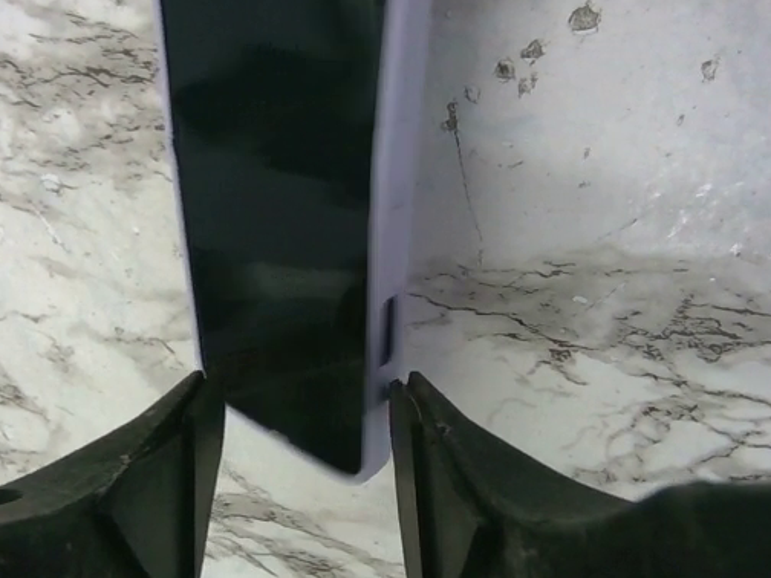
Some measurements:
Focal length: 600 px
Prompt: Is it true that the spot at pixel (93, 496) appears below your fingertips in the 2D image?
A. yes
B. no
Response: A.

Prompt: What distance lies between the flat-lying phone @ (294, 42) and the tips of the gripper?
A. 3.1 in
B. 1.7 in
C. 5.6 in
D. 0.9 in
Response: A.

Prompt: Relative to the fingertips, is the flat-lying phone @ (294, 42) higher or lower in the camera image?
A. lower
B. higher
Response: B.

